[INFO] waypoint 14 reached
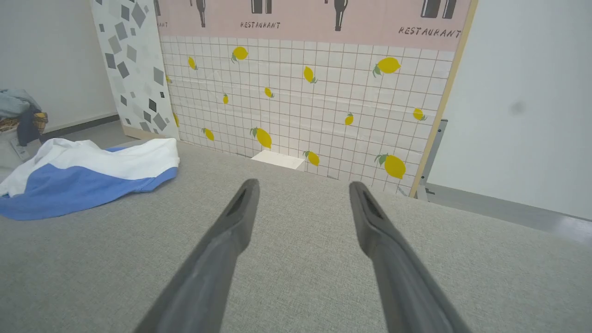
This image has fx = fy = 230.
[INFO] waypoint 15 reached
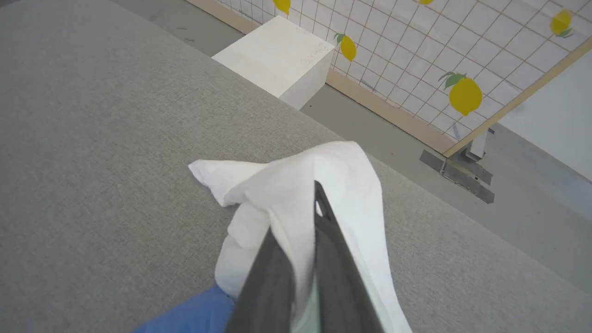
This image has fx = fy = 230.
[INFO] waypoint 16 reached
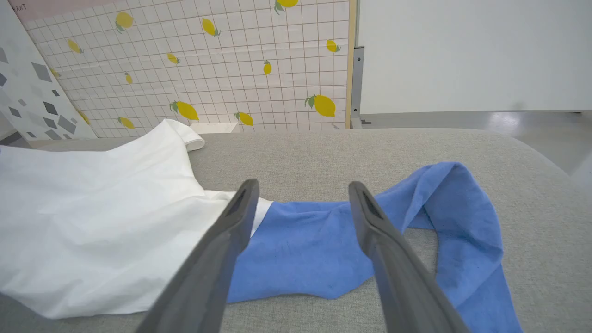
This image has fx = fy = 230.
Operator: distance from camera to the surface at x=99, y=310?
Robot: Roughly 18.8 centimetres.
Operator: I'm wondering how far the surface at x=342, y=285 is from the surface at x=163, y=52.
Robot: roughly 99.4 centimetres
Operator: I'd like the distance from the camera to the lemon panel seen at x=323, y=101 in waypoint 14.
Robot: Maybe 89.9 centimetres.
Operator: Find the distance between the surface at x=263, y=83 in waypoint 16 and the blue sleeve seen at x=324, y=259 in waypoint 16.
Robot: The distance is about 79.0 centimetres.
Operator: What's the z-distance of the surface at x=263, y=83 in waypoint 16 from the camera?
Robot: Maybe 87.3 centimetres.
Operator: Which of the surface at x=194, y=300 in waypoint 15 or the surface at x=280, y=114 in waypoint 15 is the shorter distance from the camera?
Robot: the surface at x=194, y=300 in waypoint 15
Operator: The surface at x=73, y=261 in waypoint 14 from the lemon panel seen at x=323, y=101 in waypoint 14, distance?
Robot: That's roughly 82.9 centimetres.
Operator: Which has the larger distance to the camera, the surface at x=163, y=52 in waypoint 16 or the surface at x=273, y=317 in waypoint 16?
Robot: Probably the surface at x=163, y=52 in waypoint 16.
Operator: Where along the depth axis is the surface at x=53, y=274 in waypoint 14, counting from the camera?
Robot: Roughly 24.5 centimetres.
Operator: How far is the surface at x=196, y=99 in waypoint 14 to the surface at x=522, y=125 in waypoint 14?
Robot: Close to 139.1 centimetres.
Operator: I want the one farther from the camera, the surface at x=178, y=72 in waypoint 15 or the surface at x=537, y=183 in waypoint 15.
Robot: The surface at x=537, y=183 in waypoint 15 sits farther back.
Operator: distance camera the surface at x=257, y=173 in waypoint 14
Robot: The camera is 46.3 centimetres from the surface at x=257, y=173 in waypoint 14.
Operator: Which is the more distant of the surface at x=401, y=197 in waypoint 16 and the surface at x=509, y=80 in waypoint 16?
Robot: The farther one is the surface at x=509, y=80 in waypoint 16.
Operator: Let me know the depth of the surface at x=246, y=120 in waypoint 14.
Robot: Estimated at 108.5 centimetres.
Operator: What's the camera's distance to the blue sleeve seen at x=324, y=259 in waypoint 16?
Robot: Somewhere near 20.8 centimetres.
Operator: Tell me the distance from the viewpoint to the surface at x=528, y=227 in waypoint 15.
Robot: Around 66.0 centimetres.
